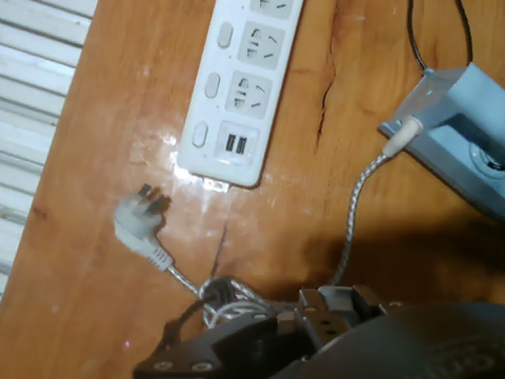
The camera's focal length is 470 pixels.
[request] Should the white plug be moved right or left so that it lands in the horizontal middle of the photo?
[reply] Right
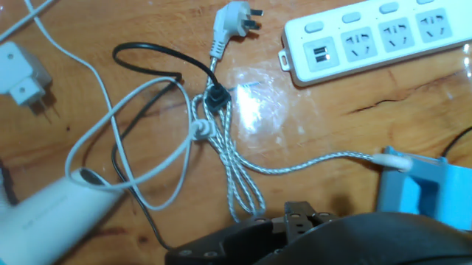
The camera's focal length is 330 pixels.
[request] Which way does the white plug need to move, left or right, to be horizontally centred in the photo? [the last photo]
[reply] Right
